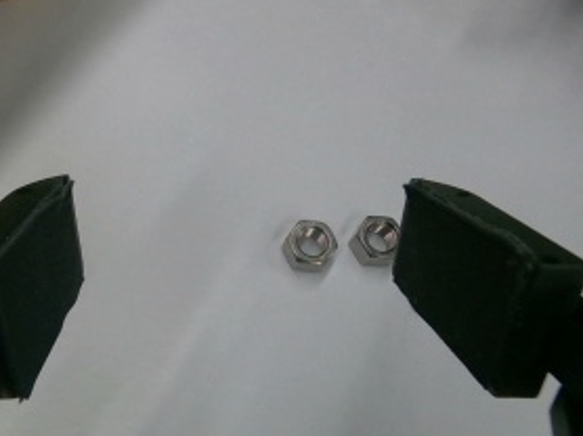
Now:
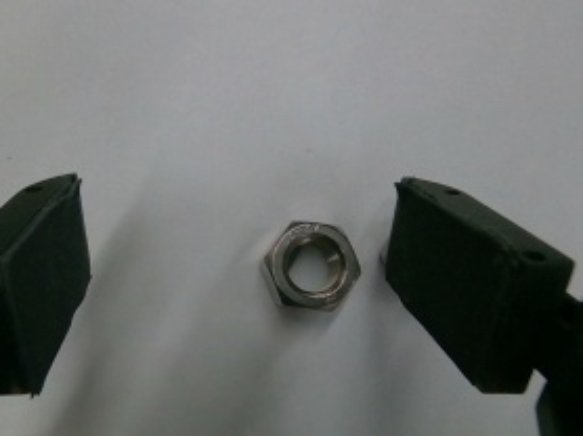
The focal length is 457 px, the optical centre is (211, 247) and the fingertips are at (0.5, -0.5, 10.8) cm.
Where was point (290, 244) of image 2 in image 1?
[299, 235]
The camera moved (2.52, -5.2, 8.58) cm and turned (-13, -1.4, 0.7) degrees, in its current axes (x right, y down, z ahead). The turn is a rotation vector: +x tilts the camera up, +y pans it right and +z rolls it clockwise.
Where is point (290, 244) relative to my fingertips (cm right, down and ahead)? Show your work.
Same point in image 1: (299, 235)
Lens distortion: small
With the camera's turn undone = (299, 235) rotated by (13, 1.4, -0.7) degrees = (313, 127)
Parallax in y = 127 − 244 = -117 px
Pixels from centre = 127 − 247 = -120 px
Depth = (focal length × move down − pixels from centre × move ahead) ÷ parallax = (457 × (-5.2) − (-120) × 8.58) ÷ (-117) = (-2376.4 − (-1029.6)) ÷ (-117) = -1346.8 ÷ (-117) = 11.5 cm
Right of the camera = (x − centre x) × depth ÷ focal length = (290 − 211) × 11.5 ÷ 457 = 2.0 cm
Down from the camera = (y − centre y) × depth ÷ focal length = (244 − 247) × 11.5 ÷ 457 = -0.1 cm
Offset = (right, down, depth) − fingertips = (2.0, -0.1, 11.5) − (0.5, -0.5, 10.8) = (1.5, 0.4, 0.7) cm
Between the fingers? maybe
